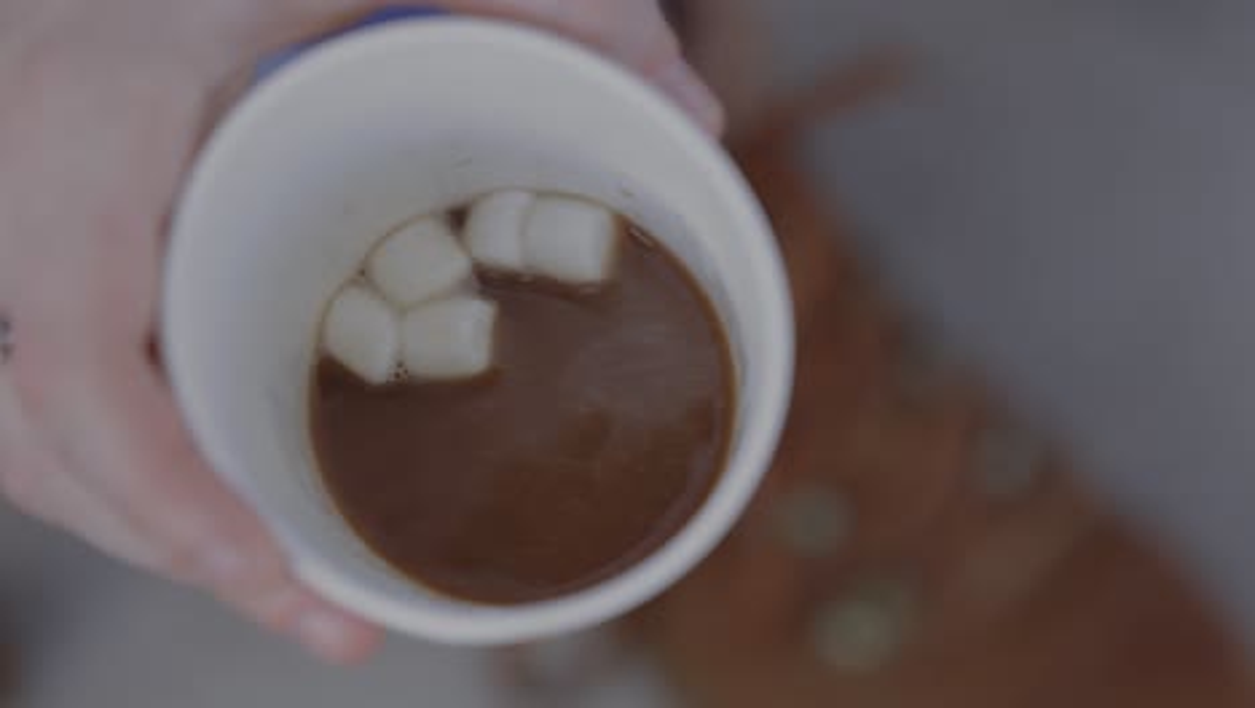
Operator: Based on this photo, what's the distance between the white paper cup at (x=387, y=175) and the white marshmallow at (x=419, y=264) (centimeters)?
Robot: 1.4 centimetres.
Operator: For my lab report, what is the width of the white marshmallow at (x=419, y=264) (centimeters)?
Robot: 1.4 centimetres.
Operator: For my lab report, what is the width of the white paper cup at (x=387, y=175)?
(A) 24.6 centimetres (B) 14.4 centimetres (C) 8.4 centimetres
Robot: (C)
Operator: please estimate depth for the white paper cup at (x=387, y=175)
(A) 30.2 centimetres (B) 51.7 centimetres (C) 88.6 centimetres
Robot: (A)
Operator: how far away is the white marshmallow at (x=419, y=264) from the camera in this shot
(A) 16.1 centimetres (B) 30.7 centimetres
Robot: (B)
